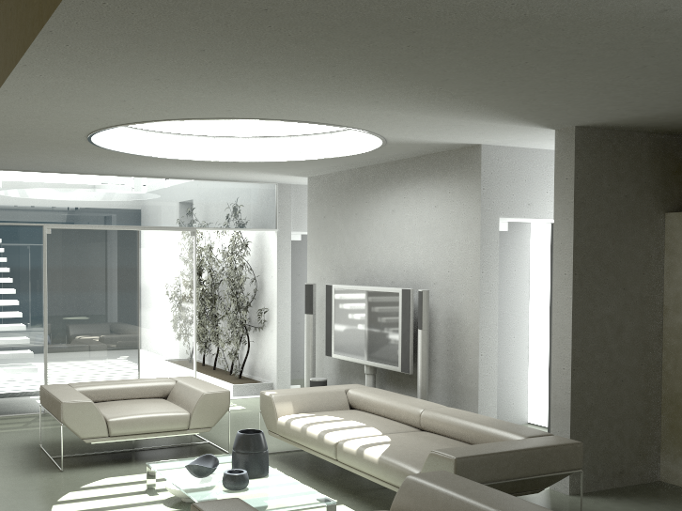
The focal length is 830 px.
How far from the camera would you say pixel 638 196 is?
6521 mm

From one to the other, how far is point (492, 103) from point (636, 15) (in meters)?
1.87

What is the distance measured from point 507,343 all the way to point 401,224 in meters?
1.55

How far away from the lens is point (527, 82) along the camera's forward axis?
4.69 meters

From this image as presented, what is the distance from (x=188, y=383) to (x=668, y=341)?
13.5 feet

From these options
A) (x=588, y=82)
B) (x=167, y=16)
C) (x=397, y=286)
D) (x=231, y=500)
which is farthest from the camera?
(x=397, y=286)

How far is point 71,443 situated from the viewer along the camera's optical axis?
298 inches

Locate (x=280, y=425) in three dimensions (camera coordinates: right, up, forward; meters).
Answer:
(-0.50, -1.41, 6.86)

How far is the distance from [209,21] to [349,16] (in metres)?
0.58

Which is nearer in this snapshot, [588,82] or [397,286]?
[588,82]

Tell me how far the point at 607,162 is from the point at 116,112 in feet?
11.7

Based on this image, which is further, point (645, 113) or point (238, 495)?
point (645, 113)

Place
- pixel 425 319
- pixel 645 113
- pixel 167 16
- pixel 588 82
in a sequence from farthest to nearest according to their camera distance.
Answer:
pixel 425 319
pixel 645 113
pixel 588 82
pixel 167 16

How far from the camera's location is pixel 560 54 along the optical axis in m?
4.07

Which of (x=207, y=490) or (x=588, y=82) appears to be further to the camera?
(x=207, y=490)

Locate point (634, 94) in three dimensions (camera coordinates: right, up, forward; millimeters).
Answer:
(1715, 941, 5052)

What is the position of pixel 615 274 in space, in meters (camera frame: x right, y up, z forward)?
(2.06, -0.15, 6.41)

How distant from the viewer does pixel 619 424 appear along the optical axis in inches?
253

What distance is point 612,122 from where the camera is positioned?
19.9 ft

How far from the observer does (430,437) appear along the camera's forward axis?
20.1 feet

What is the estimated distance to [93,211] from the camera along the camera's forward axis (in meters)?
9.40

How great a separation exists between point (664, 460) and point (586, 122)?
2.72 m

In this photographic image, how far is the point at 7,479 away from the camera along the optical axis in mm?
6287
